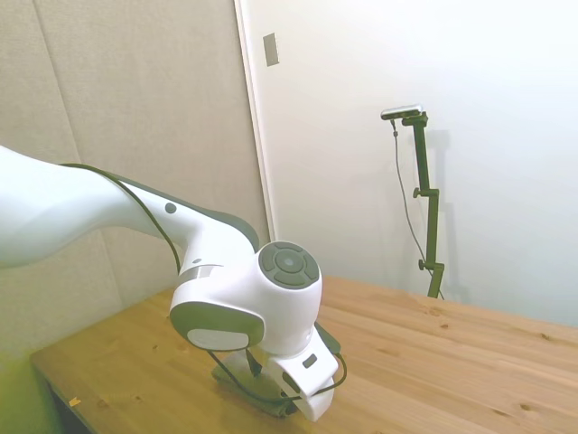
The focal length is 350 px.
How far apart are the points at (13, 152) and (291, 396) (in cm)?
45.1
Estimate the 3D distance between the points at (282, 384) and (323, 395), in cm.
7.9
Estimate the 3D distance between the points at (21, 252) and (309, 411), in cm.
39.2
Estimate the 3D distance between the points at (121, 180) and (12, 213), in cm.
12.9
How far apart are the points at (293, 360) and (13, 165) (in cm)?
36.7
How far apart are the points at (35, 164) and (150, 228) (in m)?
0.15
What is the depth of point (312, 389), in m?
0.44
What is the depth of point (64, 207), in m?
0.33
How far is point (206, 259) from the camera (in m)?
0.42
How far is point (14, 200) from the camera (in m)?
0.30
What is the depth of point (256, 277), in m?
0.38
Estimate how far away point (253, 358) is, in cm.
59.2
